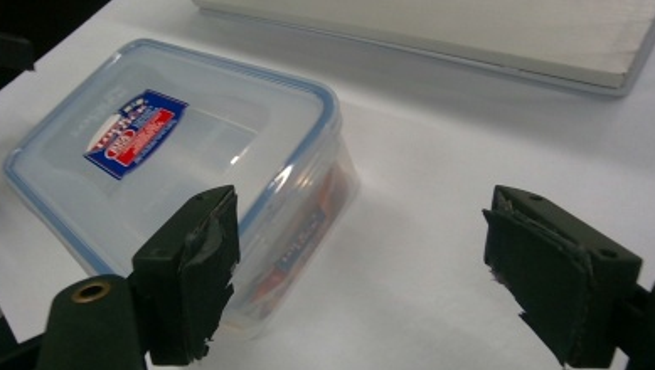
From the look of it, point 179,157 is 17 cm from the camera.
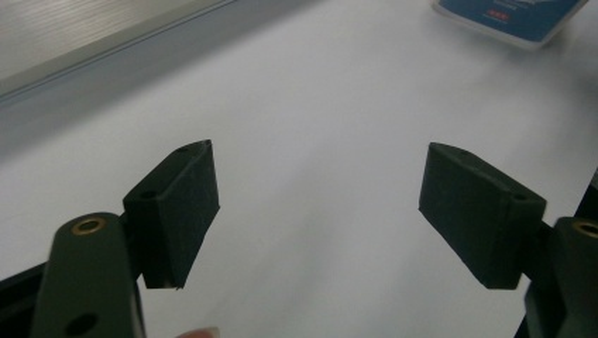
From the look of it, point 343,179 is 20 cm from the camera.
